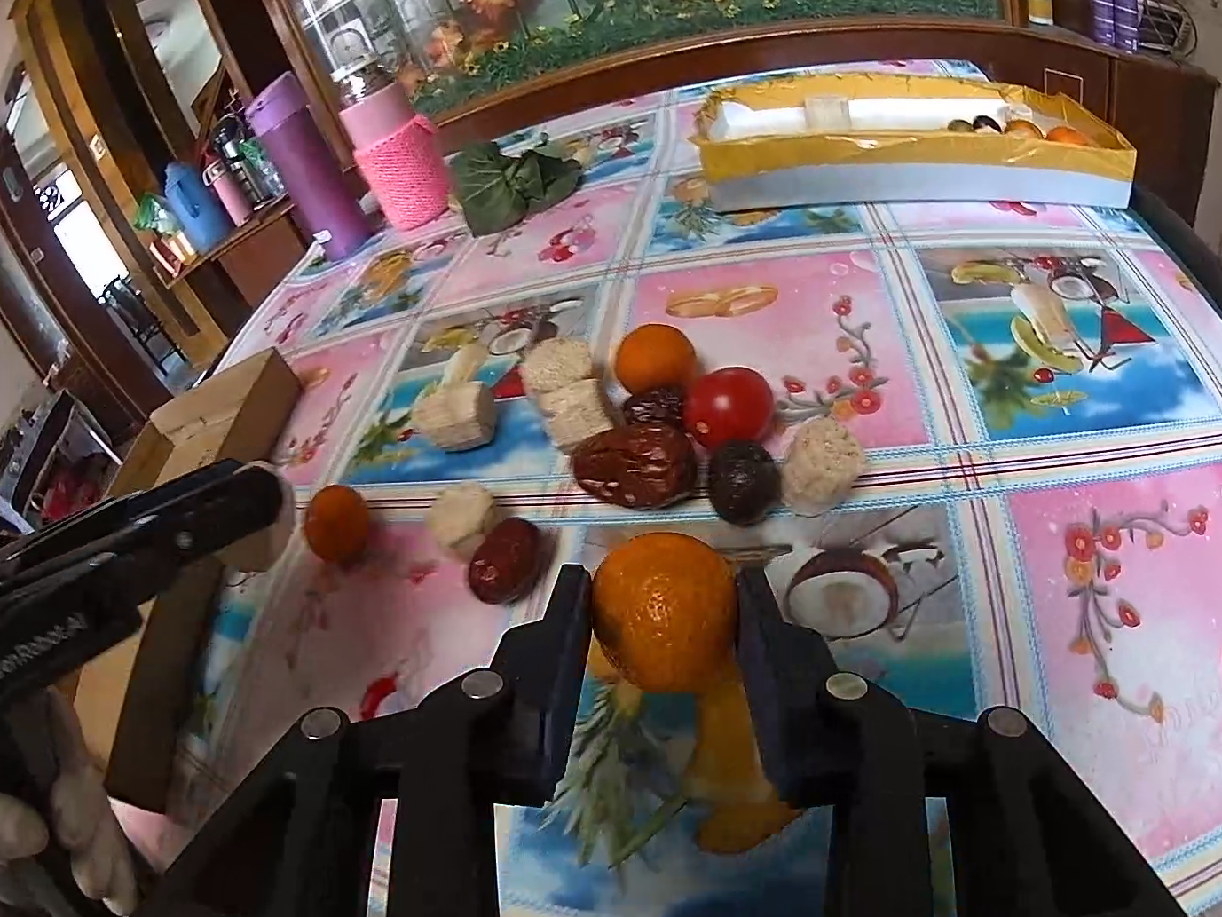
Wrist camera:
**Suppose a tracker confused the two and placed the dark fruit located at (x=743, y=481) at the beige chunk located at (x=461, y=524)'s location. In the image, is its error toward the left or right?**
Left

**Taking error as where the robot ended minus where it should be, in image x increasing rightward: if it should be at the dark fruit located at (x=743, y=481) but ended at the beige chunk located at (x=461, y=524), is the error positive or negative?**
Negative

